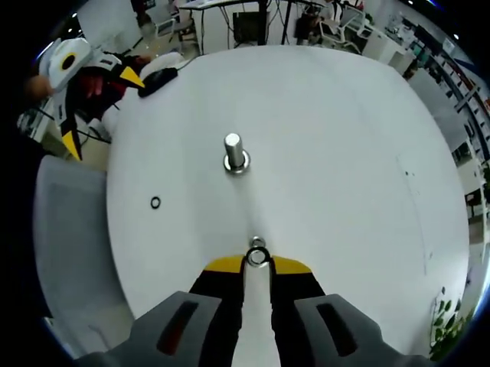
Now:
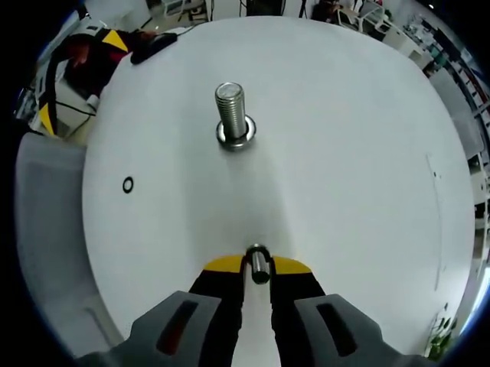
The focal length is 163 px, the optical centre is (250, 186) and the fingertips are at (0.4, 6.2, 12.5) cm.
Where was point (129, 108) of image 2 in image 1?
[144, 140]
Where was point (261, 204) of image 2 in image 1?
[258, 214]
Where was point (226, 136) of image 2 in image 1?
[230, 165]
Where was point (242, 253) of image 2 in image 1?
[242, 254]
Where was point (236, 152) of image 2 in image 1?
[238, 176]
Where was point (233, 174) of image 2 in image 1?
[237, 193]
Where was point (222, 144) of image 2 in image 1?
[227, 171]
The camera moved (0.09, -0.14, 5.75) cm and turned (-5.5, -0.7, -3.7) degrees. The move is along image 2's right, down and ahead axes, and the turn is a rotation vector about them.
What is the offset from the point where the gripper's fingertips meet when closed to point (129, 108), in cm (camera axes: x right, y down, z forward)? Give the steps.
In image 1: (144, 140)
Lens distortion: too large to triangulate
Depth ≈ 16.9 cm
Right of the camera ≈ -18.0 cm
Down from the camera ≈ -11.6 cm
Offset = (right, down, depth) − fingertips = (-18.0, -11.6, 16.9) − (0.4, 6.2, 12.5) = (-18.4, -17.8, 4.4) cm
Between the fingers? no
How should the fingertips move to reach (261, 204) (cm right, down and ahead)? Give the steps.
In image 1: (258, 214)
Lens distortion: small
With the camera's turn undone = (258, 214) rotated by (5.5, 0.7, 3.7) degrees = (259, 199)
Parallax in y = 199 − 204 = -5 px, too small to triangulate
Depth ≈ 14.2 cm
Right of the camera = (x − centre x) × depth ÷ focal length = (261 − 250) × 14.2 ÷ 163 = 1.0 cm
Down from the camera = (y − centre y) × depth ÷ focal length = (204 − 186) × 14.2 ÷ 163 = 1.6 cm
Offset = (right, down, depth) − fingertips = (1.0, 1.6, 14.2) − (0.4, 6.2, 12.5) = (0.6, -4.6, 1.7) cm
Between the fingers? no
